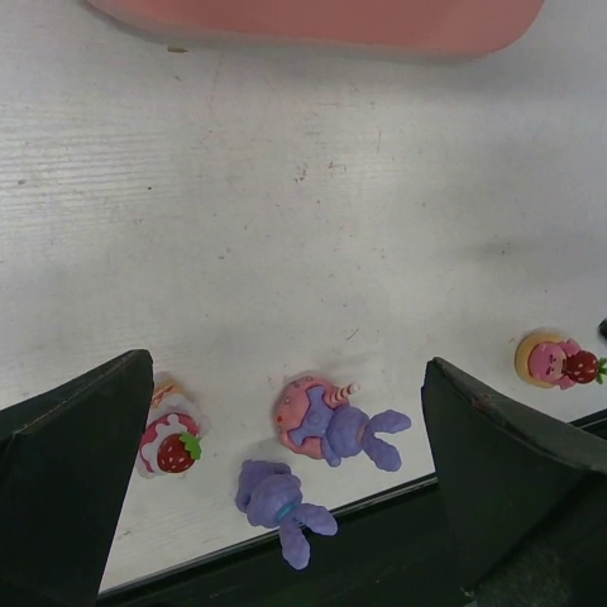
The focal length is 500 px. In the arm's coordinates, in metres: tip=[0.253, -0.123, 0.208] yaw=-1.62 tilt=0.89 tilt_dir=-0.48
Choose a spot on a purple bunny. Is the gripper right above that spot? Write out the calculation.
Purple bunny: pixel (269, 496)
Spot straight below the gripper: (162, 307)
Error right in the image ≈ 0.058 m
Error up in the image ≈ -0.122 m
Image right, in the arm's axes = (cos(yaw), sin(yaw)) = (cos(-1.62), sin(-1.62)) = (-0.049, -0.999)
Image up, in the arm's axes = (-sin(yaw), cos(yaw)) = (0.999, -0.049)
Move = error right × image right + error up × image up = 0.058 × (-0.049, -0.999) + (-0.122) × (0.999, -0.049) = (-0.125, -0.052) m
Target = tip + move = (0.253, -0.123) + (-0.125, -0.052) = (0.128, -0.175) m
Length of the move = √((-0.125)² + (-0.052)²) = 0.135 m
Lined up (within 0.02 m)? 0.135 ≥ 0.02, so no
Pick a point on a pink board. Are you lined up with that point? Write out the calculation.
Pink board: pixel (449, 28)
Spot straight below the gripper: (162, 307)
Error right in the image ≈ 0.202 m
Error up in the image ≈ 0.200 m
Image right, in the arm's axes = (cos(yaw), sin(yaw)) = (cos(-1.62), sin(-1.62)) = (-0.049, -0.999)
Image up, in the arm's axes = (-sin(yaw), cos(yaw)) = (0.999, -0.049)
Move = error right × image right + error up × image up = 0.202 × (-0.049, -0.999) + 0.200 × (0.999, -0.049) = (0.190, -0.212) m
Target = tip + move = (0.253, -0.123) + (0.190, -0.212) = (0.443, -0.335) m
Length of the move = √(0.190² + (-0.212)²) = 0.285 m
Lined up (within 0.02 m)? 0.285 ≥ 0.02, so no
